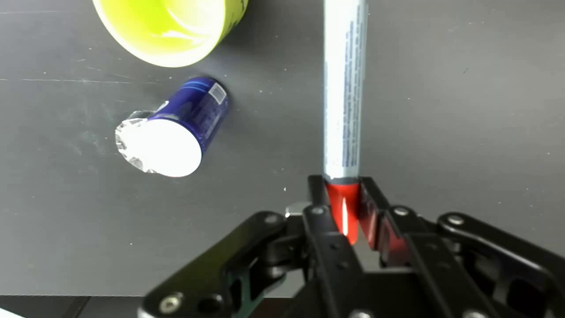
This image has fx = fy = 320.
The width across the blue can at pixel [181, 127] works out to 4.9 centimetres.
In this image, the depth of the marker at pixel [346, 14] is roughly 13.2 centimetres.
From the lens, the blue can at pixel [181, 127] is about 24.5 centimetres away.
